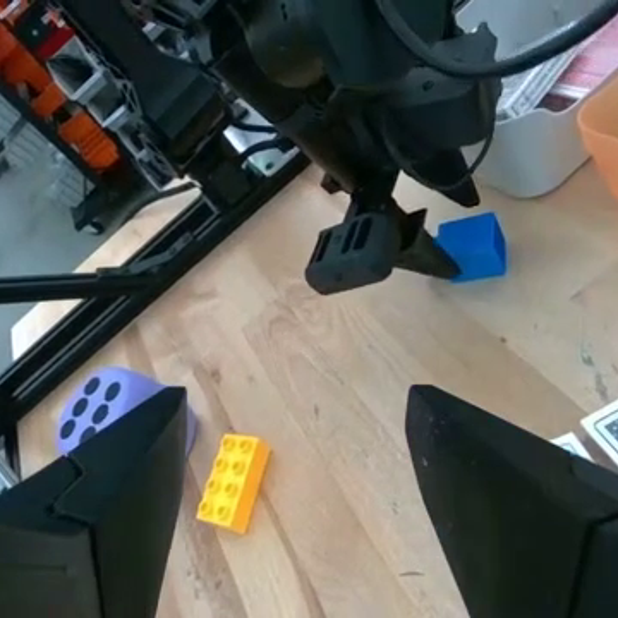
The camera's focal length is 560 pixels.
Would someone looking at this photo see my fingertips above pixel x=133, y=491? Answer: Yes.
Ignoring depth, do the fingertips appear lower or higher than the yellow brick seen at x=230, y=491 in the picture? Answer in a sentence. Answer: In the picture, the fingertips appear higher than the yellow brick seen at x=230, y=491.
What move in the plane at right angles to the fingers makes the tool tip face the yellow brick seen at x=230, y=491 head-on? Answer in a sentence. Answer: To center the yellow brick seen at x=230, y=491 on the tool axis, the gripper moves 1.9 centimeters left and 19.5 centimeters down.
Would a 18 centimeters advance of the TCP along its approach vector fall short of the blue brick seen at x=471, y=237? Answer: Yes
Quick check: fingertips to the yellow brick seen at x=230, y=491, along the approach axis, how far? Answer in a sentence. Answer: Depth-wise, along the approach, the yellow brick seen at x=230, y=491 lies in front of the fingers by 22.0 centimeters.
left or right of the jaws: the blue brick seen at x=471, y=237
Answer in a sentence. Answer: Relative to the gripper, the blue brick seen at x=471, y=237 is on the right.
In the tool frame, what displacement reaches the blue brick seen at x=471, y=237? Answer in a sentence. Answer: Measured from the fingertips in the tool frame, the blue brick seen at x=471, y=237 lies 14.3 centimeters right, 2.8 centimeters down and 27.2 centimeters forward.
